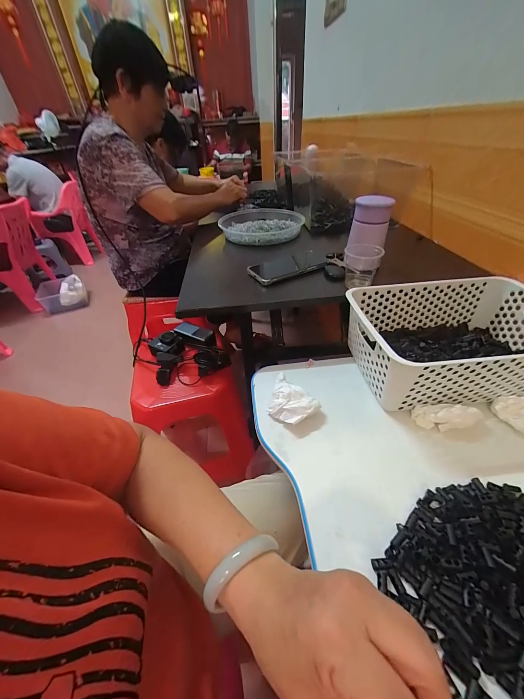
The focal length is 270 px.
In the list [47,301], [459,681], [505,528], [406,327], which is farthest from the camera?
[47,301]

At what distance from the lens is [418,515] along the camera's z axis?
29.3 centimetres

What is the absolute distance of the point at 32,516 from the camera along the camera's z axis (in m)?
0.18

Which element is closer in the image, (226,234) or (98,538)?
(98,538)

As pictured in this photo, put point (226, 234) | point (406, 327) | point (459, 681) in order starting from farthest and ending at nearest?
point (226, 234)
point (406, 327)
point (459, 681)

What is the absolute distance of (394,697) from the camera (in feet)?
0.41

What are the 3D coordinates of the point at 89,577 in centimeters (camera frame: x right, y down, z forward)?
(-13.0, 17.2, 20.2)

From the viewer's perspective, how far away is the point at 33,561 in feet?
0.58

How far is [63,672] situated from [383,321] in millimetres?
561

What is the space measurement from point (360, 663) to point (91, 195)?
1.17 m

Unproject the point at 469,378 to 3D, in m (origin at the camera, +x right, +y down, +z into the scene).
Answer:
(0.276, 0.038, 0.356)

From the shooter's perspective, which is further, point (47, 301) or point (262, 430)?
point (47, 301)

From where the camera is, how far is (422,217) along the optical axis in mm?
746

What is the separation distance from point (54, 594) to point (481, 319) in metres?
0.71

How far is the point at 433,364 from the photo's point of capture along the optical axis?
32.4 centimetres

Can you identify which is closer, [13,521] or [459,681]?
[13,521]

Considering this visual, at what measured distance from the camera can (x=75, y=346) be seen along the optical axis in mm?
2165

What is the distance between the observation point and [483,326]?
534mm

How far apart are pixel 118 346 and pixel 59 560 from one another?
90.95 inches

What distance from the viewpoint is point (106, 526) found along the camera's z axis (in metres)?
0.23

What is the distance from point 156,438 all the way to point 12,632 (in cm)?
18.2

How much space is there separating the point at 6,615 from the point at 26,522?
0.05m

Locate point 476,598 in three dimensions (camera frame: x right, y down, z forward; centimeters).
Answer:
(19.1, 22.2, 23.8)
